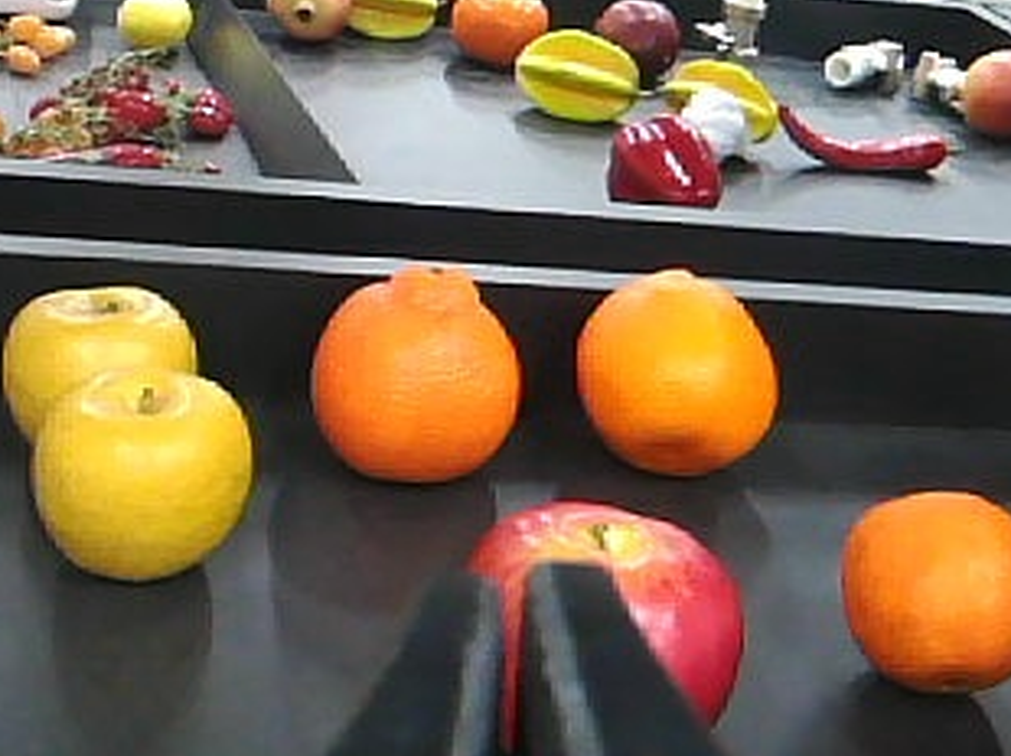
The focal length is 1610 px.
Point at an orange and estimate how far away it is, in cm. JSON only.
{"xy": [676, 366], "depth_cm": 73.0}
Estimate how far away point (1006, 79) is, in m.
1.417
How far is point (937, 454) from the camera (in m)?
0.842
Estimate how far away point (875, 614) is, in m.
0.609
